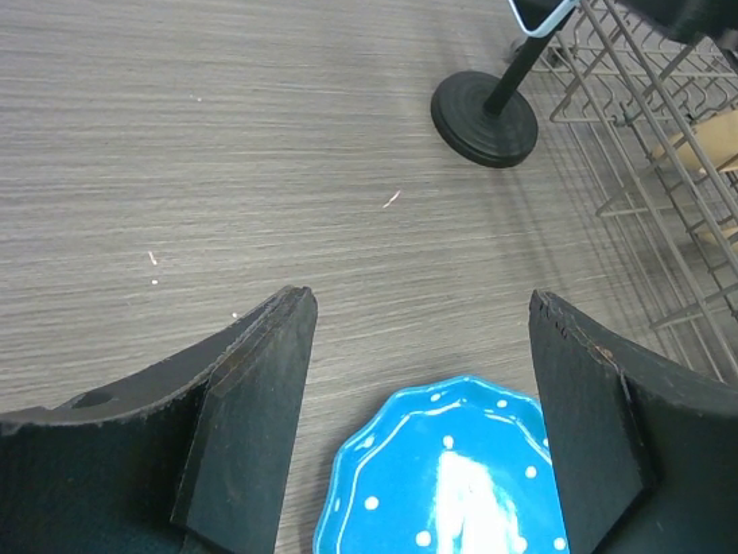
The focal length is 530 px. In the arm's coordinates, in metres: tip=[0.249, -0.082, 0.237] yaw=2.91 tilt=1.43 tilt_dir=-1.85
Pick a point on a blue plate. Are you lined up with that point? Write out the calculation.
Blue plate: at (447, 473)
Spot straight below the gripper: (301, 438)
Gap right in the picture ≈ 0.096 m
Gap up in the picture ≈ -0.018 m
Picture right, in the arm's axes = (cos(yaw), sin(yaw)) = (cos(2.91), sin(2.91)) = (-0.973, 0.230)
Picture up, in the arm's axes = (-sin(yaw), cos(yaw)) = (-0.230, -0.973)
Move = gap right · picture right + gap up · picture up = 0.096 · (-0.973, 0.230) + (-0.018) · (-0.230, -0.973) = (-0.089, 0.040) m
Goal = tip + move = (0.249, -0.082) + (-0.089, 0.040) = (0.160, -0.042) m
Distance to move = √((-0.089)² + 0.040²) = 0.098 m
Lined up (within 0.02 m)? 0.098 ≥ 0.02, so no
